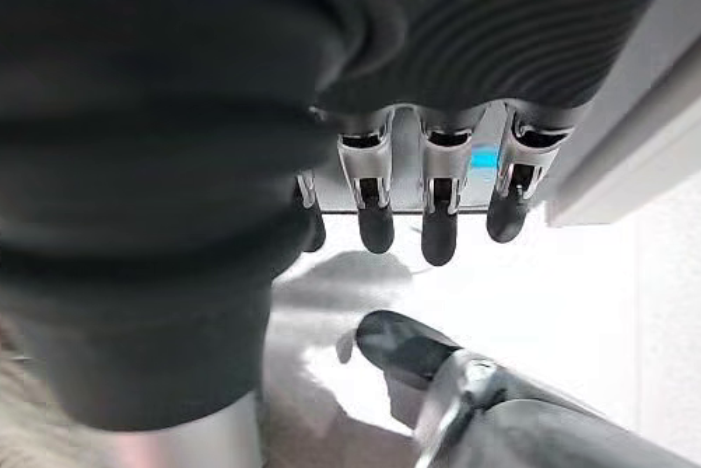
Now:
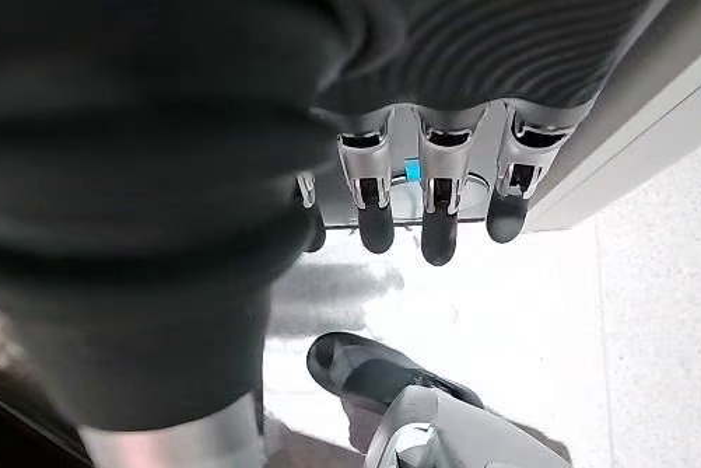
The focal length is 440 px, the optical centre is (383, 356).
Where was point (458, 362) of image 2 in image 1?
[494, 346]
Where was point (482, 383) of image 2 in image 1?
[516, 367]
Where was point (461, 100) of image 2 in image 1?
on the gripper
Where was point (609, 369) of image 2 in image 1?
[641, 361]
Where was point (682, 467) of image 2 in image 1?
out of view
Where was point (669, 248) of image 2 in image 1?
out of view
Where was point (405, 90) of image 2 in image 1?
on the gripper
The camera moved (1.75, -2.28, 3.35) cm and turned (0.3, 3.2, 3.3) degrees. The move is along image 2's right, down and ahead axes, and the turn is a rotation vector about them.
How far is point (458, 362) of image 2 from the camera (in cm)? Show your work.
Match in image 1: (494, 346)
Lens distortion: small
Corrected for the turn = (494, 346) rotated by (-0.3, -3.2, -3.3) degrees = (468, 343)
Shift in y = 343 − 362 = -19 px
Pixels from centre = 343 − 356 = -13 px
Depth = (focal length × move down − pixels from centre × move ahead) / shift = (440 × (-2.28) − (-13) × 3.35) / (-19) = (-1003.2 − (-43.55)) / (-19) = -959.65 / (-19) = 50.5 cm
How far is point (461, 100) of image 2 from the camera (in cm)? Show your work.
Match in image 1: it moves with the camera, so can't triangulate
Depth ≈ 8.0 cm
